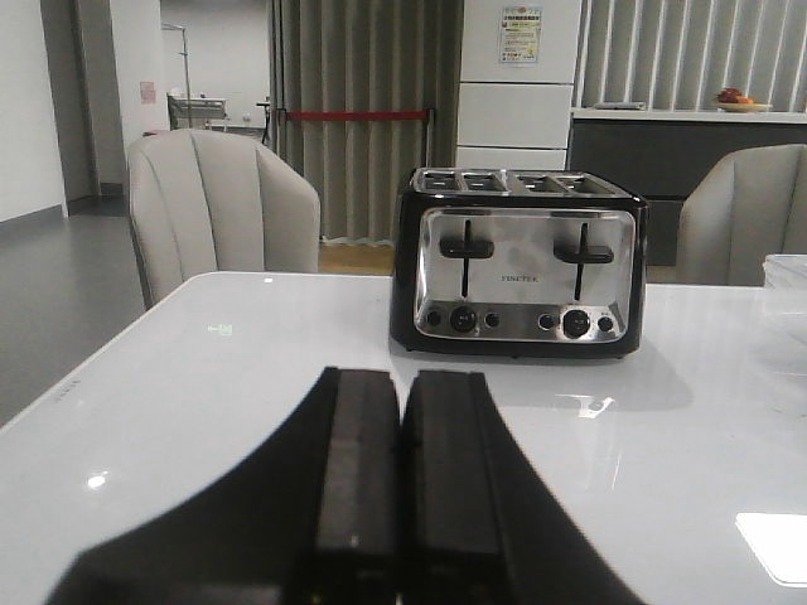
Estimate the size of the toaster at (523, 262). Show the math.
Actual size ≈ 25.2 cm
Edges: (395, 258), (644, 267)
Size in the image = √((644 − 395)² + (267 − 258)²) = 249 px
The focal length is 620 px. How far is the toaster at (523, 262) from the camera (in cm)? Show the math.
Depth = focal length × actual size / size in the image = 620 × 25.2 / 249 = 62.7 cm
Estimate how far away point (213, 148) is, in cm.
156.0
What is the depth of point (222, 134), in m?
1.602
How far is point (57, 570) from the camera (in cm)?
36.0
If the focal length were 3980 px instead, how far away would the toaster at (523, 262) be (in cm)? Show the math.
Depth = focal length × actual size / size in the image = 3980 × 25.2 / 249 = 402.8 cm
